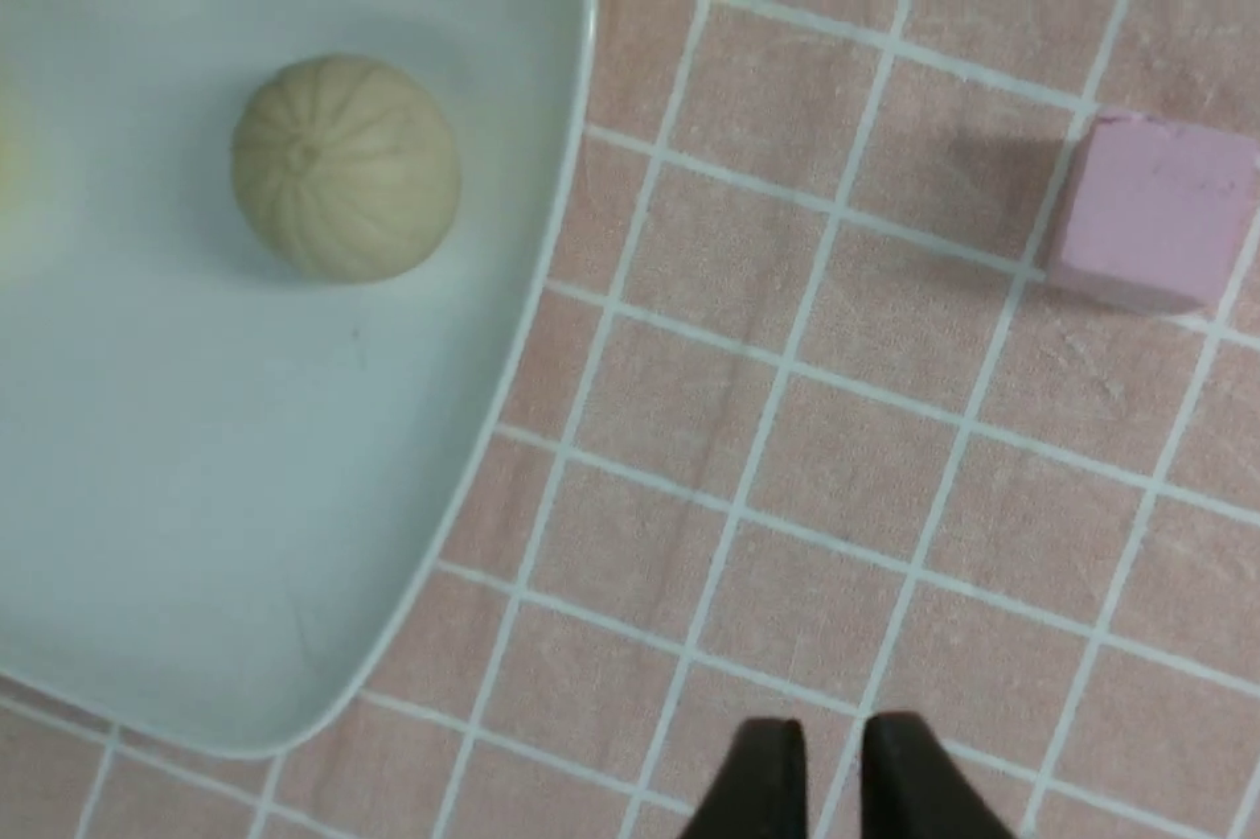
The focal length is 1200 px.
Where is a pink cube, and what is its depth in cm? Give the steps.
Pixel: (1158, 200)
Opposite edges: (1066, 191), (1244, 237)
Apparent size = √((1244 − 1066)² + (237 − 191)²) = 184 px
Physical size ≈ 3.8 cm
Depth = focal length × physical size ÷ apparent size = 1200 × 3.8 ÷ 184 = 24.8 cm
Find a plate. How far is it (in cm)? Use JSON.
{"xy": [201, 420], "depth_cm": 31.9}
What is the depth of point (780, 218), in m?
0.303
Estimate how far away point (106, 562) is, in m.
0.326
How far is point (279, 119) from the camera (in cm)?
27.0
